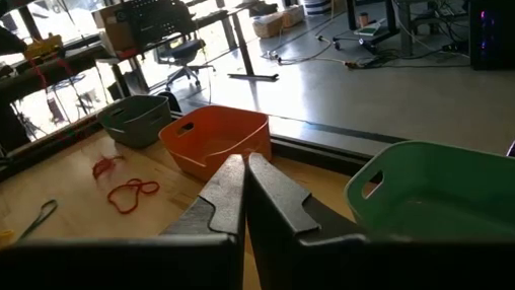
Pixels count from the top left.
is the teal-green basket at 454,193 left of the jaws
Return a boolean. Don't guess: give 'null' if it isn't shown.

false

